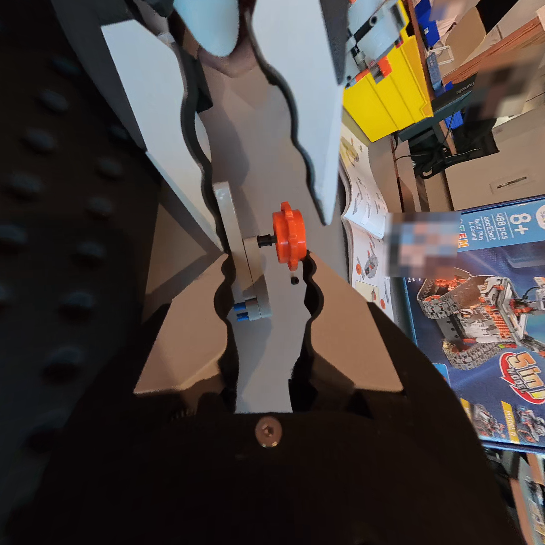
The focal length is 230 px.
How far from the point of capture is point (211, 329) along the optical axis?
0.080 meters

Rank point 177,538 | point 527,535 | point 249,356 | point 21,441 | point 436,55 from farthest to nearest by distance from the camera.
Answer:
point 436,55
point 527,535
point 249,356
point 21,441
point 177,538

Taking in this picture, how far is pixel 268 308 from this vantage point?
14.8 centimetres

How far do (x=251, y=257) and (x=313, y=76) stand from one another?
0.086m

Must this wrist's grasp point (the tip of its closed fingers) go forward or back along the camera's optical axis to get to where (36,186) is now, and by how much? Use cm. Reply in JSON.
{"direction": "back", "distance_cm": 6.3}

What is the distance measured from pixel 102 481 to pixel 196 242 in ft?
0.422

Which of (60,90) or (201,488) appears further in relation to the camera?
(60,90)

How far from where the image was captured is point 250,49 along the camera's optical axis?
12.5cm

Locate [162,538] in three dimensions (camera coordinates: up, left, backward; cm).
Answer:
(-4.3, 1.8, -3.7)

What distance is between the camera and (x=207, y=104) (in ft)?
0.499

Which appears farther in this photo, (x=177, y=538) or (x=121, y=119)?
(x=121, y=119)

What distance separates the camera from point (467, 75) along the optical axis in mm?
2528

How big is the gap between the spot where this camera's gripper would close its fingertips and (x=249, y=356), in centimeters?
7.7

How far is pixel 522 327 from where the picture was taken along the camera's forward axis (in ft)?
0.979

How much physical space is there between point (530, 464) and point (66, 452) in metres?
1.875

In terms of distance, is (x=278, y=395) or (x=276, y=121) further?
(x=276, y=121)

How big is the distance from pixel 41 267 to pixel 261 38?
0.119m

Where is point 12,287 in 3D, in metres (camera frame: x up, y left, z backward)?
(-0.005, 0.092, -0.081)

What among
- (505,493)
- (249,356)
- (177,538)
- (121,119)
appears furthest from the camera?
(505,493)

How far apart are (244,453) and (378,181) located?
0.502 m

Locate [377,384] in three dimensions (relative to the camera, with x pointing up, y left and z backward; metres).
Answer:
(-0.031, -0.029, -0.063)

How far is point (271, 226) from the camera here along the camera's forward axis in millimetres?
210

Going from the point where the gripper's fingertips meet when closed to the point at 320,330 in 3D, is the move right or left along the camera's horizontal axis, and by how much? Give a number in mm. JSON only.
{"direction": "right", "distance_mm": 18}

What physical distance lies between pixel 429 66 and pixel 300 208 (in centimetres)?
235.0

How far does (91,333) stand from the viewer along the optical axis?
0.305 ft

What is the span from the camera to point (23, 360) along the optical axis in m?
0.079

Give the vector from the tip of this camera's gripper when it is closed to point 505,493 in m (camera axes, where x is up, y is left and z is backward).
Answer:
(-1.179, -1.232, -1.055)
